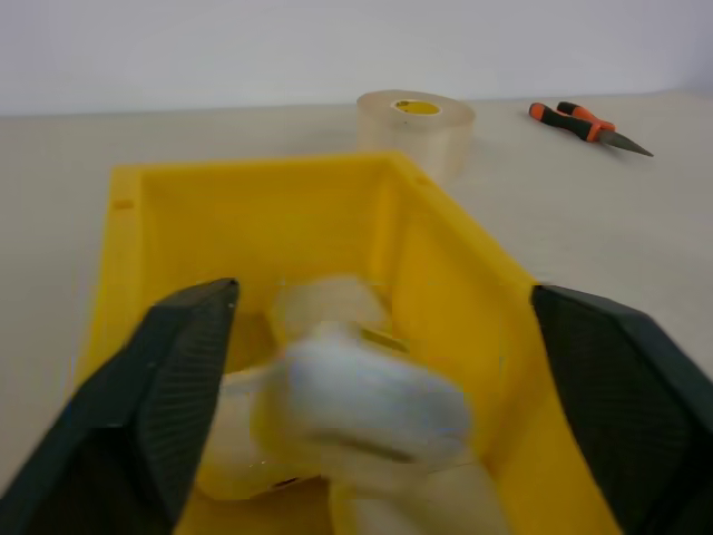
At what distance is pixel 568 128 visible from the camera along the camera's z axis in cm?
48.3

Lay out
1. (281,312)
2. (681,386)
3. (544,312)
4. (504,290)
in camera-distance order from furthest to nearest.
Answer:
(281,312), (504,290), (544,312), (681,386)

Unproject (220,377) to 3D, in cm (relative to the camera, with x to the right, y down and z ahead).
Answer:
(-2.8, 2.1, 8.8)

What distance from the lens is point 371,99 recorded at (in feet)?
1.250

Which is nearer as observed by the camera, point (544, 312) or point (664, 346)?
point (664, 346)

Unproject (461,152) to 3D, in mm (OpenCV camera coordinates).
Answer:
(89, -102, 365)

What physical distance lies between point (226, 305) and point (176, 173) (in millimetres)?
97

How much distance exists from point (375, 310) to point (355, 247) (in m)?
0.038

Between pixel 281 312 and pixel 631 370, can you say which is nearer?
pixel 631 370

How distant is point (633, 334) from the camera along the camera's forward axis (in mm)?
67

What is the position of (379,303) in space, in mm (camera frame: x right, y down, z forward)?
(11, 14, 201)

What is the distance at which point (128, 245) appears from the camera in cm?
13.3

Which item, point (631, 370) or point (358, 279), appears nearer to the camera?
point (631, 370)

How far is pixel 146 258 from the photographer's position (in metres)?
0.138

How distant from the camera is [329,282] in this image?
20.6cm

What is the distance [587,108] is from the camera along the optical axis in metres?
0.578

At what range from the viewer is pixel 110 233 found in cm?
13.7

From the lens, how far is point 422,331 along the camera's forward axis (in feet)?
0.618

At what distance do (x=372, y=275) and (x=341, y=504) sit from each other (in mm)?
123

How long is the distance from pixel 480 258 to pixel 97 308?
113mm

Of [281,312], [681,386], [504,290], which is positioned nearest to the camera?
[681,386]

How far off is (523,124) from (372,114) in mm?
244

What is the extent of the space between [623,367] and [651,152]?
0.506 meters
